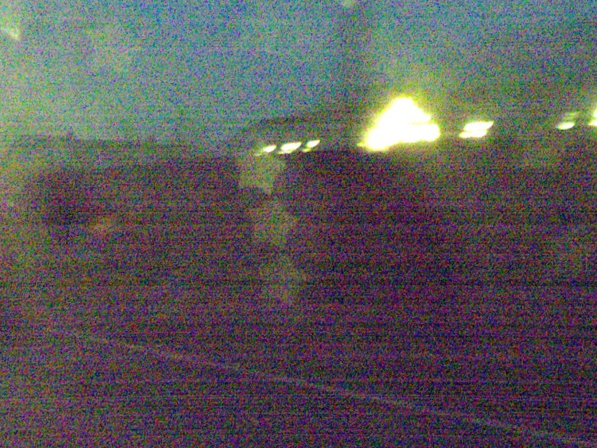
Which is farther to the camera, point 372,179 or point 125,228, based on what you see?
point 125,228

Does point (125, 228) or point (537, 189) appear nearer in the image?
point (537, 189)

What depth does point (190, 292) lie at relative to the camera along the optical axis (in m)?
10.7

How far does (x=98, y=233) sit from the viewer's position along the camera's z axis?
12470mm

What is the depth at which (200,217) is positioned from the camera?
10.6 meters

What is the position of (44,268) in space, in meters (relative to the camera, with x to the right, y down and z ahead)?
(-3.99, 0.67, 11.44)

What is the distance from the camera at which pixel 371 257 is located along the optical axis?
8420mm

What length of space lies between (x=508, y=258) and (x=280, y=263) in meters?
3.25

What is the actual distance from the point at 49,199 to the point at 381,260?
7.81m

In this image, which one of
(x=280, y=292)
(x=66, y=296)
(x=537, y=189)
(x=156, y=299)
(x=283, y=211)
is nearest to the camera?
(x=537, y=189)

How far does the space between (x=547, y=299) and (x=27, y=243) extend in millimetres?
11213

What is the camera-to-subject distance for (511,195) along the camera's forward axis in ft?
23.4

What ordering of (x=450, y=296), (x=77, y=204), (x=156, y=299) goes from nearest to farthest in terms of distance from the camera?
(x=450, y=296), (x=156, y=299), (x=77, y=204)

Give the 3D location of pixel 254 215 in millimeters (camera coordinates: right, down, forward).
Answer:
(-591, -110, 9751)

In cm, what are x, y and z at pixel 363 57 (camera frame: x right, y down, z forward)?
(131, -325, 1423)

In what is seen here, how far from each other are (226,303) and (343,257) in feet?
7.53

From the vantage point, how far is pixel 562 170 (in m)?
6.74

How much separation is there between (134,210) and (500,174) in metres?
6.52

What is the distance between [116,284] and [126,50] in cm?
982

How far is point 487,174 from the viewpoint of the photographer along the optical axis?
7307mm

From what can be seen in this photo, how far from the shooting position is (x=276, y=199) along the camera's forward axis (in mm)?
9435

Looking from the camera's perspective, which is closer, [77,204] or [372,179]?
[372,179]

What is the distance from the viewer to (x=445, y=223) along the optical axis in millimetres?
7681
